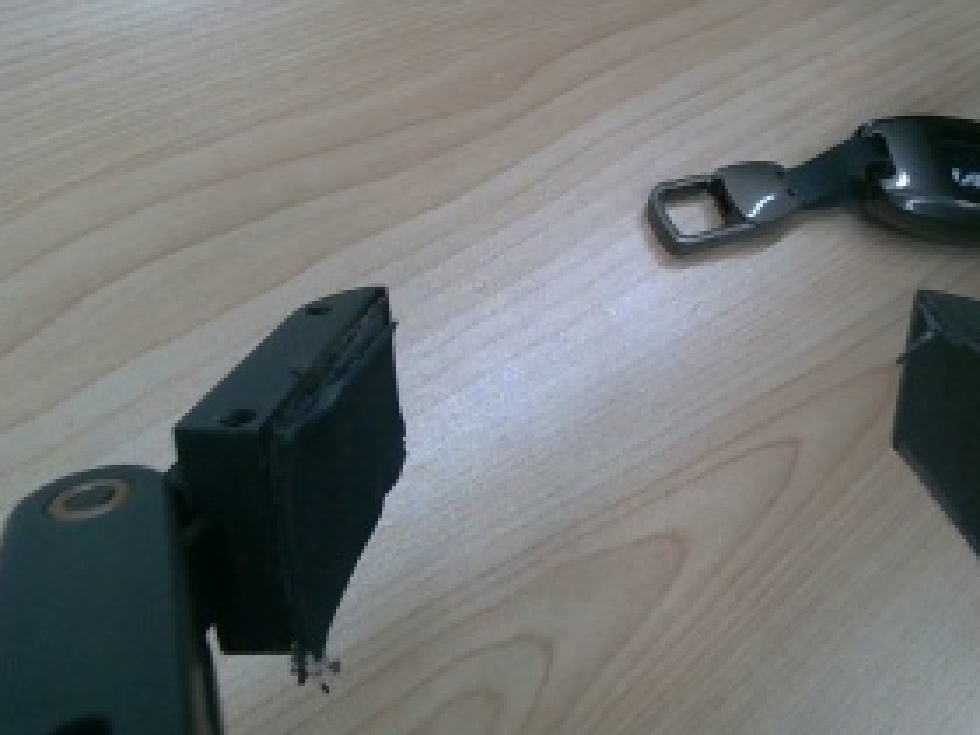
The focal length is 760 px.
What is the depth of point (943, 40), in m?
0.272
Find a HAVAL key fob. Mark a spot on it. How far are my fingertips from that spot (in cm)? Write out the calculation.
Where the fingertips would meet: at (635, 317), depth ≈ 10.8 cm
HAVAL key fob: at (950, 180), depth ≈ 21.5 cm
Ahead = object depth - fingertip depth = 21.5 - 10.8 = 10.7 cm
Right of the fingertips ≈ 9.4 cm
Down from the fingertips ≈ -4.4 cm
Straight-line distance = sqrt(ahead^2 + right^2 + down^2) = sqrt(10.7^2 + 9.4^2 + (-4.4)^2) = 14.9 cm
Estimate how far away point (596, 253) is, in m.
0.195
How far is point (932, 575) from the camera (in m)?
0.179
